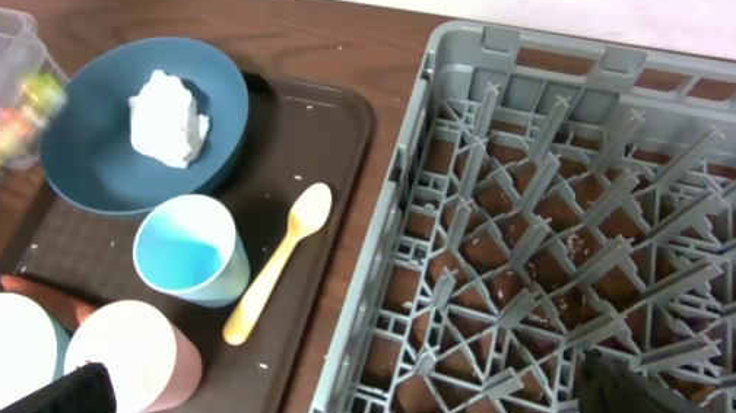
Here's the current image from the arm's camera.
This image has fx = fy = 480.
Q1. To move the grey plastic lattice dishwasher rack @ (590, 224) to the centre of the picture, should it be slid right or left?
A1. left

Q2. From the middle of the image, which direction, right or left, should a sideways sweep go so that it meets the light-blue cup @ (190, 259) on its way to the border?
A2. left

